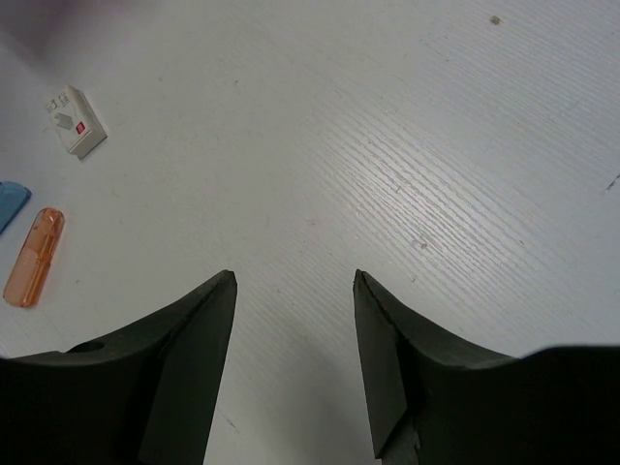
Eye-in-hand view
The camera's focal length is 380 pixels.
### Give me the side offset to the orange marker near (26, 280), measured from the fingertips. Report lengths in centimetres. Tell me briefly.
Probably 23.0 cm to the left.

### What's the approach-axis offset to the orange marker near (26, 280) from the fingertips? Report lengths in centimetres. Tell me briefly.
Roughly 8.6 cm.

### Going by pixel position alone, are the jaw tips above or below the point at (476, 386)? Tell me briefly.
The jaw tips appear above the point at (476, 386) in the picture.

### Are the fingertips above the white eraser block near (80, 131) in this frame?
No.

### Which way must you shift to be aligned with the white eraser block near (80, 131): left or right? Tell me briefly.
Left, I think.

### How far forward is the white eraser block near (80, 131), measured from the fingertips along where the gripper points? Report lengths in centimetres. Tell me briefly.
About 18.2 cm.

